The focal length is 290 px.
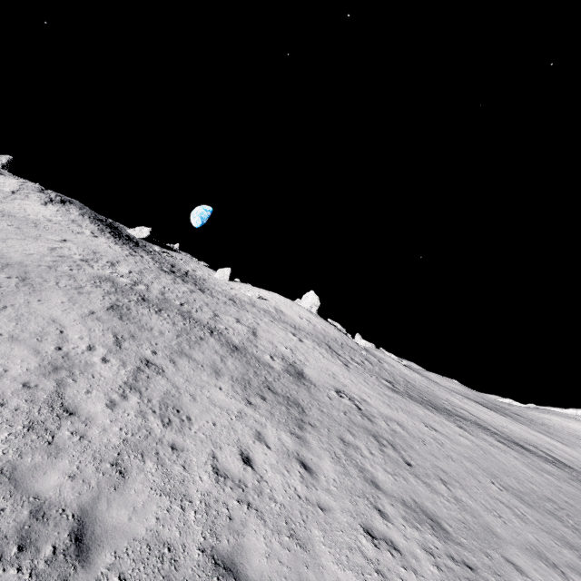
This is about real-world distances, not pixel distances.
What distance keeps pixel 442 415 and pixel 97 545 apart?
23.3 m

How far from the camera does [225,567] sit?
5.16 metres

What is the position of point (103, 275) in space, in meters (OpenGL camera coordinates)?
(-13.21, 1.06, -20.47)

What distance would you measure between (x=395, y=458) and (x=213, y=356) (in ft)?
30.5

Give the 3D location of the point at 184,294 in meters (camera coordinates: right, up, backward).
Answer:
(-9.19, -0.35, -25.23)

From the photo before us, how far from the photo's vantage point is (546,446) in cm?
2773

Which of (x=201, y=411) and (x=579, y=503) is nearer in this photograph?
(x=201, y=411)

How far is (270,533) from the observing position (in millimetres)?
6199

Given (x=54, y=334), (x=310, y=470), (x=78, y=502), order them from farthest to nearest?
(x=54, y=334) → (x=310, y=470) → (x=78, y=502)

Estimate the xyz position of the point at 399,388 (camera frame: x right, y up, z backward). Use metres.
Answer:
(9.66, -8.61, -25.64)

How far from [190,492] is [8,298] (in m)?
11.3

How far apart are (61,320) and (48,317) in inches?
17.3

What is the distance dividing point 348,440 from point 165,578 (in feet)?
27.5

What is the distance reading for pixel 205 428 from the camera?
8844 millimetres

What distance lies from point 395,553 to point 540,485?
14.2 meters

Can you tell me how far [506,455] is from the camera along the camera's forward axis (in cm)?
1823

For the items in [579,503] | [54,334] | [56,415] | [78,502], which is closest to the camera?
[78,502]

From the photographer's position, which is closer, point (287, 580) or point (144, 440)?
point (287, 580)

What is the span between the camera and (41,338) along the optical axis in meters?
9.92

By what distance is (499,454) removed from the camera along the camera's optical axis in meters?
17.9

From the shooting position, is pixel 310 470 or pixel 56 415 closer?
pixel 56 415

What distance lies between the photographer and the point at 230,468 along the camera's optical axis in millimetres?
7582

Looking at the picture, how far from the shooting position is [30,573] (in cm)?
398
